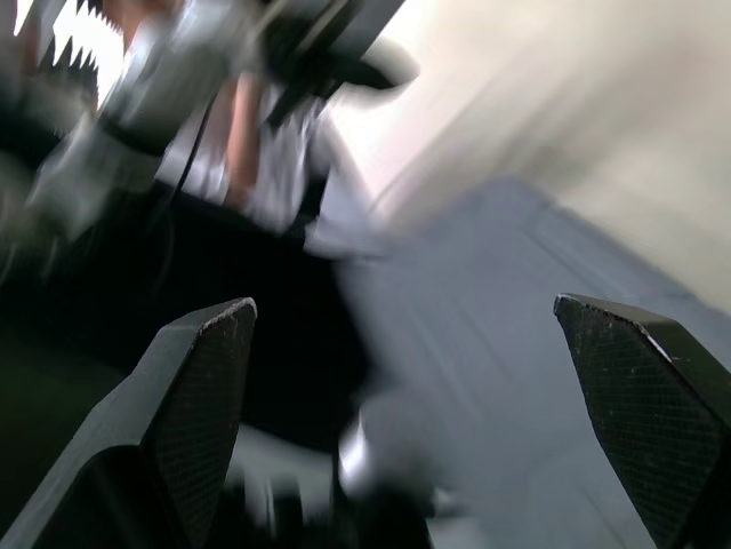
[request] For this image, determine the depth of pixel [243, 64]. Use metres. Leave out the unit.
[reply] 0.282
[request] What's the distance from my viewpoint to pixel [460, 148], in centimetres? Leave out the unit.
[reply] 37.6
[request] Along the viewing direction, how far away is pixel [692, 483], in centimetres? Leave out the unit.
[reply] 6.1
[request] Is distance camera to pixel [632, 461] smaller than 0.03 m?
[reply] No
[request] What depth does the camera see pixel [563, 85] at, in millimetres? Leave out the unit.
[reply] 308
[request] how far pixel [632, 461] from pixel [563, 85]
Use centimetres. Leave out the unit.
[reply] 30.2
